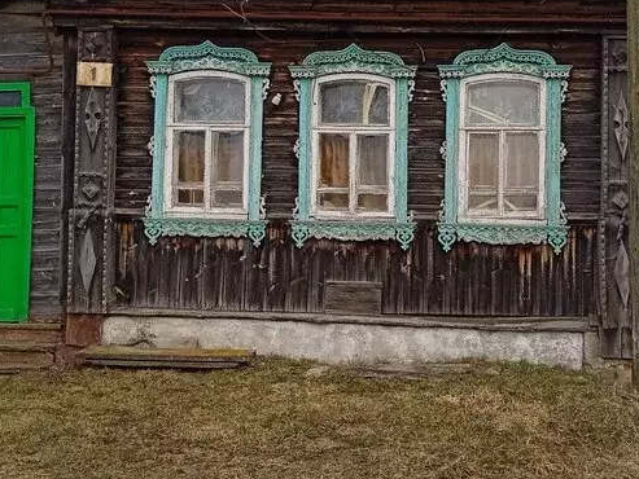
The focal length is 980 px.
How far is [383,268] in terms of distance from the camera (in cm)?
900

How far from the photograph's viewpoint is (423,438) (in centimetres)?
666

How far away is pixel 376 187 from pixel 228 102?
161 cm

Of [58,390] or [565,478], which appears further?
[58,390]

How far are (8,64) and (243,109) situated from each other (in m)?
2.41

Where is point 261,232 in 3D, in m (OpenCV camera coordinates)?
(-0.53, -0.07, 9.10)

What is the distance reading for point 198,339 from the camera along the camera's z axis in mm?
9117

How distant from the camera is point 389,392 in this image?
797cm

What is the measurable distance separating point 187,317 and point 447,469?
12.6 ft

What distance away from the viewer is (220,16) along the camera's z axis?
353 inches

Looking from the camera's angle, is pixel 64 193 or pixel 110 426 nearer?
pixel 110 426

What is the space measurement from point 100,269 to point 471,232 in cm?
342

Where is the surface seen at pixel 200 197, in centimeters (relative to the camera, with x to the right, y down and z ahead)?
(-112, -40, 927)

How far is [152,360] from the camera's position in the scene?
8.78m

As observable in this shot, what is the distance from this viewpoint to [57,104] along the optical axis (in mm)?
9537

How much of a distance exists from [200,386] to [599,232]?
3.72 m

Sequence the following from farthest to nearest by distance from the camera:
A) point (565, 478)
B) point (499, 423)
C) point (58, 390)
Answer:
point (58, 390) → point (499, 423) → point (565, 478)

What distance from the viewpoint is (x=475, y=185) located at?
893 cm

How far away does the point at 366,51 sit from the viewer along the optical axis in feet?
29.3

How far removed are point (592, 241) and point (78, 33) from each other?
5.14 meters

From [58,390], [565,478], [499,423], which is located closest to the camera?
[565,478]

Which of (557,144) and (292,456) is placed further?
(557,144)

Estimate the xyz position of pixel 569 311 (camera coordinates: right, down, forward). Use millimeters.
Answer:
(2240, 639, 8756)
